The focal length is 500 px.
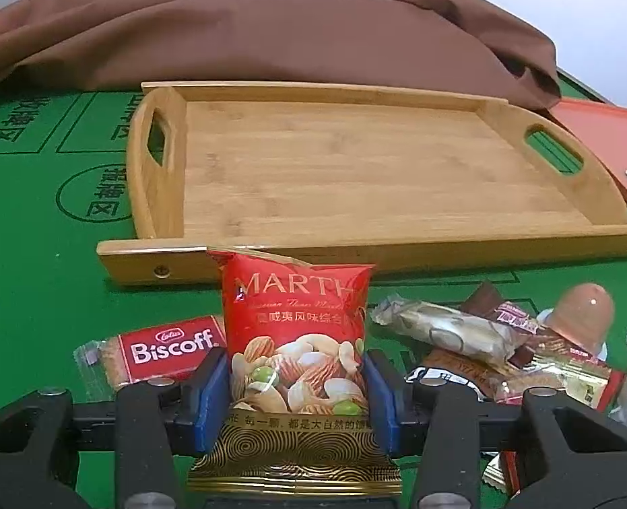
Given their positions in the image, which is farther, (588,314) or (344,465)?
(588,314)

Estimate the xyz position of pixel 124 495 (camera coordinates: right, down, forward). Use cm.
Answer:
(-2.6, 3.4, 6.1)

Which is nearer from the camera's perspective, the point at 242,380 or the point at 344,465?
the point at 344,465

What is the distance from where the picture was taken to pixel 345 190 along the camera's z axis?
1.094ft

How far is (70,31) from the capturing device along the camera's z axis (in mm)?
421

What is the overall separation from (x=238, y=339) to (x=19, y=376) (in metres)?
0.126

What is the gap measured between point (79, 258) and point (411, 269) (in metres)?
0.188

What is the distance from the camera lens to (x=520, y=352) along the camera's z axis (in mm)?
217

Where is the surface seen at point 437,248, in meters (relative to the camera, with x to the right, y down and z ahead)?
(0.068, -0.003, 0.271)

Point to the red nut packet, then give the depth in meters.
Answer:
[295,346], 0.140 meters

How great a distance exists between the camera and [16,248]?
262 mm

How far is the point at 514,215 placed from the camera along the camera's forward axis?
336 mm

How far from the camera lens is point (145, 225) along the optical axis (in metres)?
0.247

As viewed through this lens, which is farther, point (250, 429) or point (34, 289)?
point (34, 289)

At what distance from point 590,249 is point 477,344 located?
15.4 cm

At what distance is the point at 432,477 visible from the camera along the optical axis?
6.9 cm

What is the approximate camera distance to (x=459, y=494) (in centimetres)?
6.4

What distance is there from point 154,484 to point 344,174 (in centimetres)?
30.4
